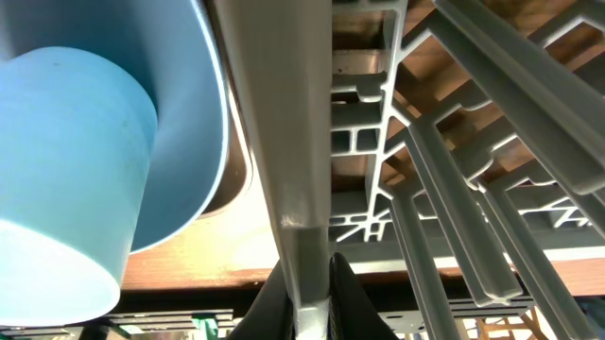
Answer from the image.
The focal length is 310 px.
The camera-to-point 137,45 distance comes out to twelve centimetres.
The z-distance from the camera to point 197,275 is twenty-seven centimetres.
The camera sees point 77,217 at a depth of eight centimetres.
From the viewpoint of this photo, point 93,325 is thirty-two centimetres away.
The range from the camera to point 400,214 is sixteen centimetres.
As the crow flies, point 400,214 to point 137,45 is fifteen centimetres.
